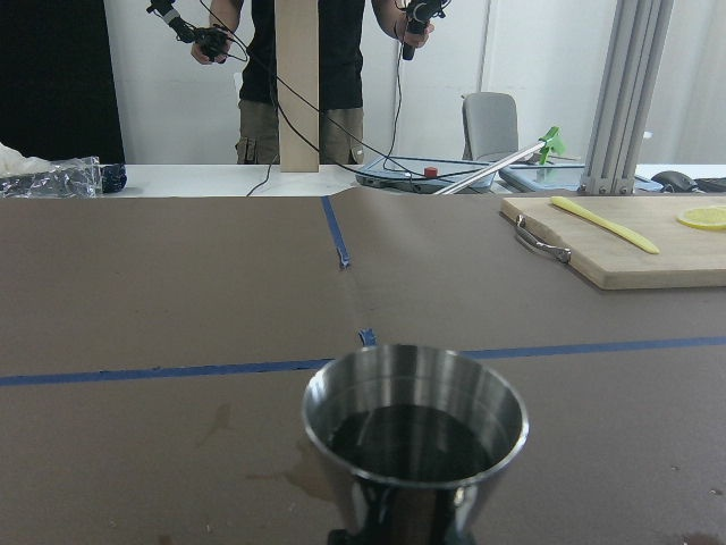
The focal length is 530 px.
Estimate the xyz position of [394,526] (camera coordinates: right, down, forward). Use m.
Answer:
(0.006, 0.051, 0.107)

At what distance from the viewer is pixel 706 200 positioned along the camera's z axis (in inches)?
26.61

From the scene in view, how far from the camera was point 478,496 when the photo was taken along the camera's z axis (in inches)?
4.17

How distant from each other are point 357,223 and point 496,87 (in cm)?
228.2

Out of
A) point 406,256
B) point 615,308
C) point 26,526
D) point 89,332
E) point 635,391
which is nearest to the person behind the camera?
point 26,526

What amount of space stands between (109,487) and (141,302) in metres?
0.193

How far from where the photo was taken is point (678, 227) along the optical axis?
1.851 ft

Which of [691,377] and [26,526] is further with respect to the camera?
[691,377]

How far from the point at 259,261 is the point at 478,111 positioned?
179.4 cm

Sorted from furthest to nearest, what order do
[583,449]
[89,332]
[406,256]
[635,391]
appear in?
[406,256] > [89,332] > [635,391] > [583,449]

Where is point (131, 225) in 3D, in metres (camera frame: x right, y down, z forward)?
(-0.252, -0.054, 0.572)

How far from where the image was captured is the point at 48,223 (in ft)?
1.874

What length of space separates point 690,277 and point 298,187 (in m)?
0.832

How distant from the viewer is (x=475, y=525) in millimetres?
227

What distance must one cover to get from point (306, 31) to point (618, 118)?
733 millimetres

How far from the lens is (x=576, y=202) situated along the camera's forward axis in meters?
0.643

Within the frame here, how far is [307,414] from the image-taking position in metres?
0.116

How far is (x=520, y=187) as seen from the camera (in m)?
1.169

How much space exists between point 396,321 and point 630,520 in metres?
0.200

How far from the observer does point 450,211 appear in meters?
0.657

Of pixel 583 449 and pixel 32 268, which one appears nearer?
pixel 583 449

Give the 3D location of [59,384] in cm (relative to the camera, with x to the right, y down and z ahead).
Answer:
(-17.9, 6.4, 31.0)

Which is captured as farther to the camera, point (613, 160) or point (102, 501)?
point (613, 160)
